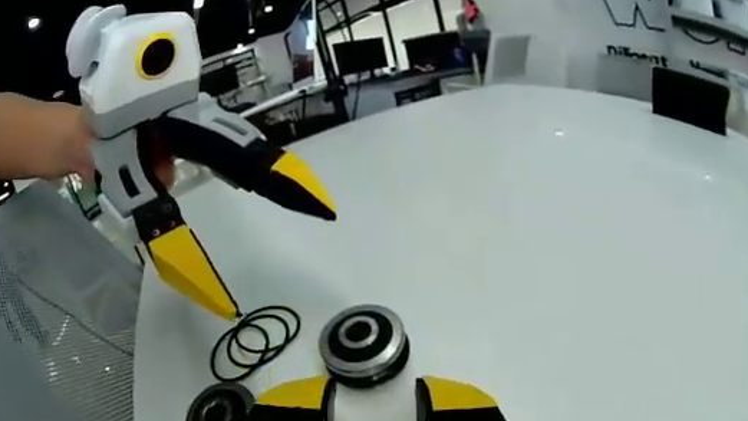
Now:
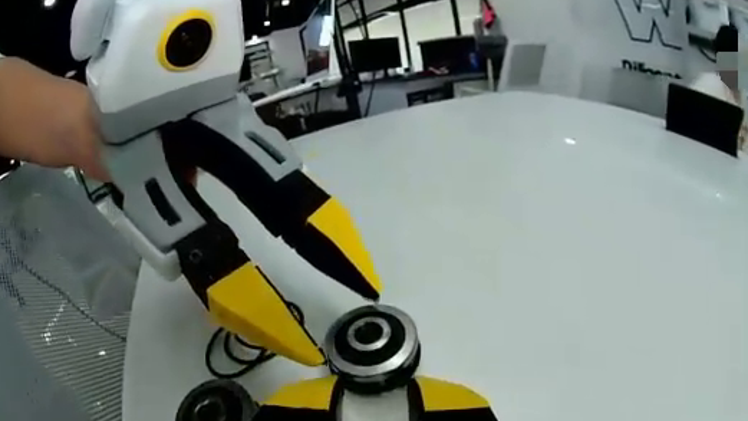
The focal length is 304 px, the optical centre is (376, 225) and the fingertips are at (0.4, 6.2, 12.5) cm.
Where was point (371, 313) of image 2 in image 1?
[360, 313]
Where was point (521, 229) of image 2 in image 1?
[508, 222]
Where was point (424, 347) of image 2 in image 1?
[416, 343]
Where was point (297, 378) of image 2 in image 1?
[292, 378]
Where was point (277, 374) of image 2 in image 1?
[278, 375]
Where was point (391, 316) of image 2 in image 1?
[379, 315]
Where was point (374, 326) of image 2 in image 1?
[363, 325]
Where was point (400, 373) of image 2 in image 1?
[389, 367]
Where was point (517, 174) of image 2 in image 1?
[503, 168]
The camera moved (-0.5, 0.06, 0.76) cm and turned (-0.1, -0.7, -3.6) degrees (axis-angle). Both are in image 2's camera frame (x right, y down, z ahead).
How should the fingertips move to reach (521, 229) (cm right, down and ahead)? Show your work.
In image 1: (508, 222)
Lens distortion: small
Corrected for the turn = (508, 222) rotated by (0.1, 0.7, 3.6) degrees = (512, 230)
Parallax in x = 512 - 521 = -9 px, too small to triangulate
Depth: about 21.5 cm
Right of the camera: about 11.2 cm
Down from the camera: about 0.2 cm
From the fingertips = (right, down, depth) - fingertips = (11.2, 0.2, 21.5) - (0.4, 6.2, 12.5) = (10.8, -6.0, 9.0) cm
Would the fingertips close on that exact spot? no
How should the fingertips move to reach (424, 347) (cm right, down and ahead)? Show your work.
In image 1: (416, 343)
Lens distortion: small
Corrected for the turn = (416, 343) rotated by (0.1, 0.7, 3.6) degrees = (412, 345)
Parallax in x = 412 - 424 = -12 px
Pixels from centre = 412 - 376 = 36 px
Depth = (focal length * move right - pixels from centre * move ahead) / parallax = (304 * (-0.5) - 36 * 0.76) / (-12) = (-152 - 27.36) / (-12) = -179.36 / (-12) = 14.9 cm
Right of the camera: about 2.5 cm
Down from the camera: about 6.3 cm
From the fingertips = (right, down, depth) - fingertips = (2.5, 6.3, 14.9) - (0.4, 6.2, 12.5) = (2.1, 0.1, 2.4) cm
Would the fingertips close on that exact spot? no
